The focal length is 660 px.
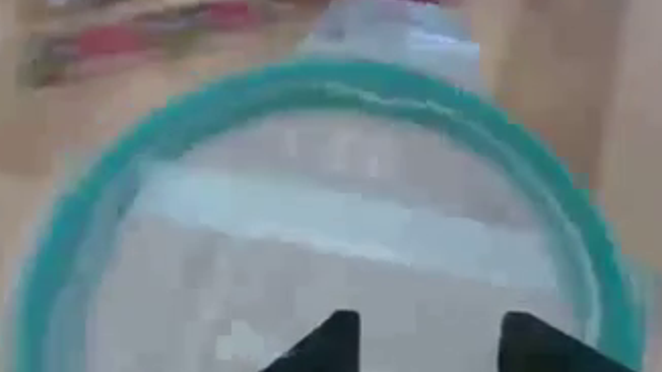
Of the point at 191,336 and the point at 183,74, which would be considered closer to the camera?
the point at 191,336

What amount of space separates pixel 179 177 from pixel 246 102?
33 mm

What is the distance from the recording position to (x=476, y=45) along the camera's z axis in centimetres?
27.4

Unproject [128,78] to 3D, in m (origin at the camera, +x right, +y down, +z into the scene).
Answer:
(-0.078, -0.041, 0.262)

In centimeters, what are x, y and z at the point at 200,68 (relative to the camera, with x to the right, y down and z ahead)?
(-5.1, -4.6, 26.6)

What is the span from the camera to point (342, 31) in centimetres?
27.5

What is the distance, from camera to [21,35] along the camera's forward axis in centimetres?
27.1

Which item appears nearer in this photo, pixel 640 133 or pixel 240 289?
pixel 240 289

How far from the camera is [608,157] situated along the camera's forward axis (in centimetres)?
24.7

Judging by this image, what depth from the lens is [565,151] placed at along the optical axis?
248mm

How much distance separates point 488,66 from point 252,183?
11.5 cm

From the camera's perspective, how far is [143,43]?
0.888 ft

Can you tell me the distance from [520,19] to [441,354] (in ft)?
0.526

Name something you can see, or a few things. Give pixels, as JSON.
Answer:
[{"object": "clear teal-rimmed bowl", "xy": [329, 251]}]

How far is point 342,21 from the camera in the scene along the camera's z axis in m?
0.278

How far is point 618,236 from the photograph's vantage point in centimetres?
23.1

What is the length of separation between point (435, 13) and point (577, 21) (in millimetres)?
62
